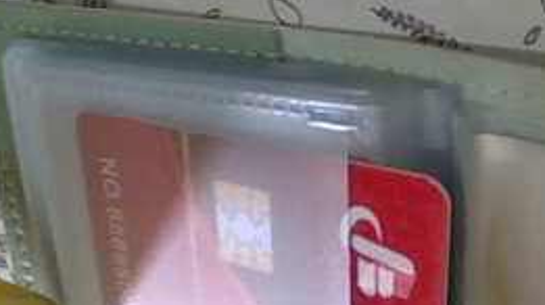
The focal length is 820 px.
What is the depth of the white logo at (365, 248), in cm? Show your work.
Actual size ≈ 1.0 cm
Opposite edges: (342, 220), (402, 295)
Apparent size = sqrt((402 - 342)^2 + (295 - 220)^2) = 96 px
Distance = focal length * actual size / apparent size = 820 * 1.0 / 96 = 8.5 cm
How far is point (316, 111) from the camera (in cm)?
8.8
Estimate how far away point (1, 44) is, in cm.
13.2
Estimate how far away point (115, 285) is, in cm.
11.8
